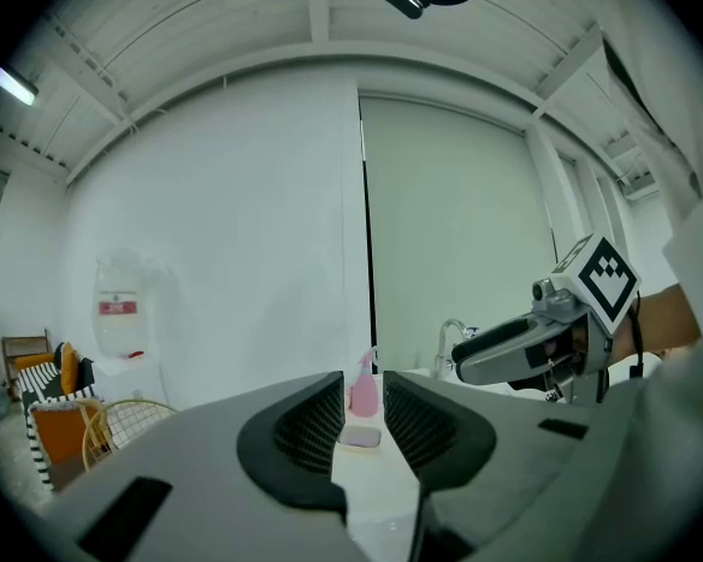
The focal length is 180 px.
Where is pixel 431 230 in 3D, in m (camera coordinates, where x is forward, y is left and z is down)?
(0.899, -0.424, -0.273)

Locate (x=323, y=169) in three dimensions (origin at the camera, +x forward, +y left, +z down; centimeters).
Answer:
(75.1, 13.3, -50.7)

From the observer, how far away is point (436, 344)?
2.721 ft

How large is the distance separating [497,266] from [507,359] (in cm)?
109.9

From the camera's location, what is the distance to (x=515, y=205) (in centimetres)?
96.2

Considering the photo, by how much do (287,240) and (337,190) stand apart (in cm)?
30.0

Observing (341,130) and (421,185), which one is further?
(421,185)

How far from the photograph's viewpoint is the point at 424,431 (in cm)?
6.1

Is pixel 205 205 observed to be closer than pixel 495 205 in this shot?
Yes

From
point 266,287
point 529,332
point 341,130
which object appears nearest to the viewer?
point 529,332

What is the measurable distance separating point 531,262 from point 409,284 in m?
0.96

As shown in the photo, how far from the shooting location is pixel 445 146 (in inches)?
38.41

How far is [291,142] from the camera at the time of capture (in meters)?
0.77

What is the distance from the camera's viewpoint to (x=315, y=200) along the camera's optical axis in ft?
2.41

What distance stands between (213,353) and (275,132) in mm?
1111

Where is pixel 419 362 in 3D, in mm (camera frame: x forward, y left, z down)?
(815, -332, 406)

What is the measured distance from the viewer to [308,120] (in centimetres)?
78.4

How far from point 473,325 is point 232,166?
151.5cm

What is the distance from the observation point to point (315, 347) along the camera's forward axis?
2.216 ft

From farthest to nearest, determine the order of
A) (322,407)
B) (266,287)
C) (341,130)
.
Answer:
1. (341,130)
2. (266,287)
3. (322,407)

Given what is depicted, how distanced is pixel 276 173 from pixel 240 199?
0.20 metres

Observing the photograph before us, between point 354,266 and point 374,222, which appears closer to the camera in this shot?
point 354,266

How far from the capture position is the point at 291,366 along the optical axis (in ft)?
2.19
